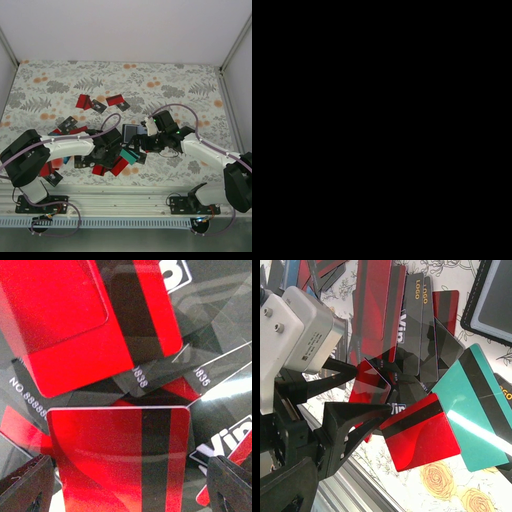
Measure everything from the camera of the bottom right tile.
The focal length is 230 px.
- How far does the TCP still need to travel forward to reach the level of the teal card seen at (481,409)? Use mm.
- 72 mm
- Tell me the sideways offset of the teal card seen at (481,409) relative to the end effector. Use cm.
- 4.2 cm to the right
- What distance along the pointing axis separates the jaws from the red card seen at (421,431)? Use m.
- 0.097 m
